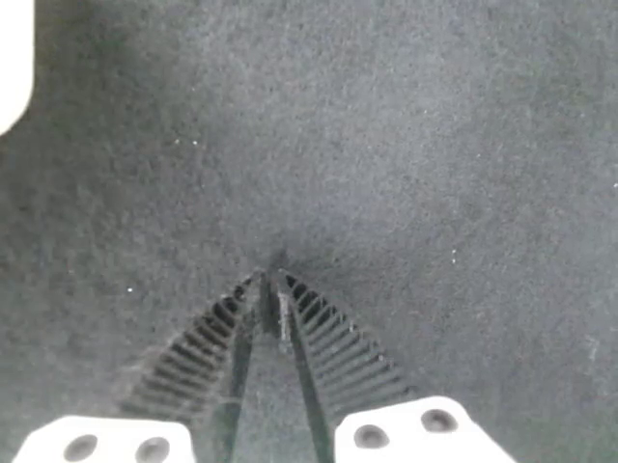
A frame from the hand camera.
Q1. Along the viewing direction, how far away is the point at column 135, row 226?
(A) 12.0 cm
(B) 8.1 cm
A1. A

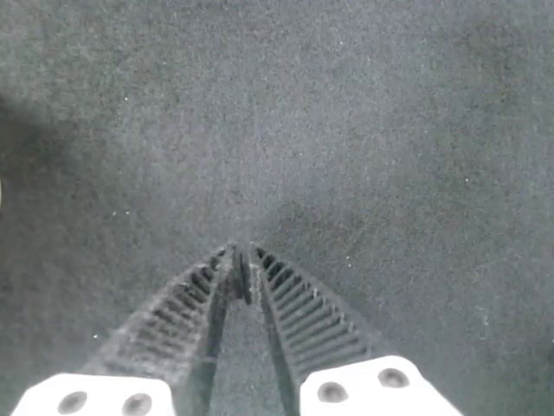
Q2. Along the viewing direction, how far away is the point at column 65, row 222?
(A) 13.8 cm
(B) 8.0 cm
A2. A

